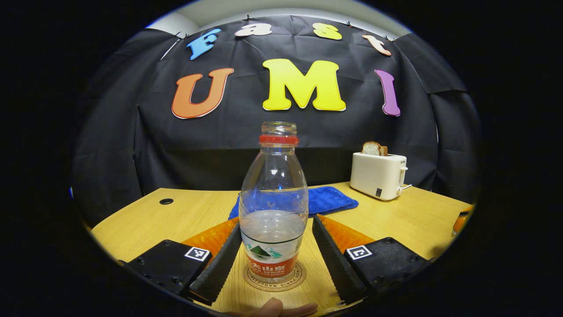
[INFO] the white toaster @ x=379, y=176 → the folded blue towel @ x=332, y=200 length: 7.1 inches.
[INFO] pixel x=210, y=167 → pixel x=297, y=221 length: 18.9 inches.
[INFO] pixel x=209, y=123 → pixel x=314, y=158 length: 16.8 inches.
